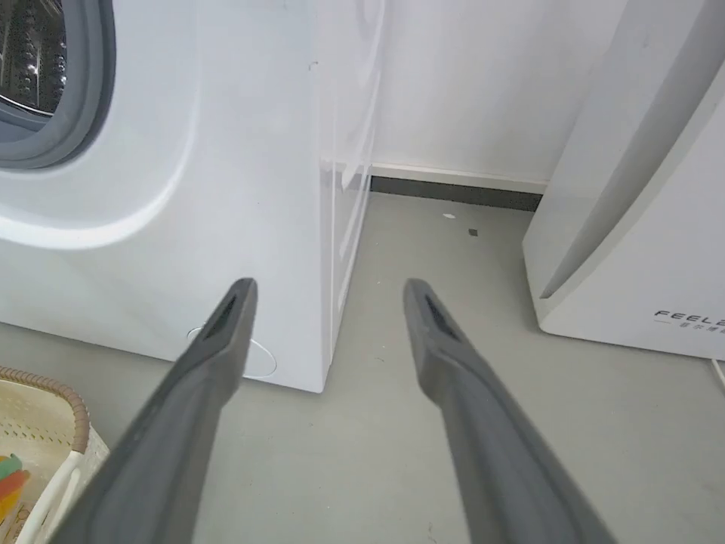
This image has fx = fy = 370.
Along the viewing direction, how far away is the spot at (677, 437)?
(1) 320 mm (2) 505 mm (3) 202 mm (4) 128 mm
(2)
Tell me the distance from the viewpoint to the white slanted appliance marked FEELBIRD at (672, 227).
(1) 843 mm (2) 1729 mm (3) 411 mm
(3)
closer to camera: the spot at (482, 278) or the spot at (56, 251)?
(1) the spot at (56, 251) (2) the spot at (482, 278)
(1)
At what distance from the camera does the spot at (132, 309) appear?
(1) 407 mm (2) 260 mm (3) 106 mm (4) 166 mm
(1)
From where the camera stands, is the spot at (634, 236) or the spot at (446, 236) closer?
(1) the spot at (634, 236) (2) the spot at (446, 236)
(1)
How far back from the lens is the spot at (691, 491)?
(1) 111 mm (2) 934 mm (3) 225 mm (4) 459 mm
(4)
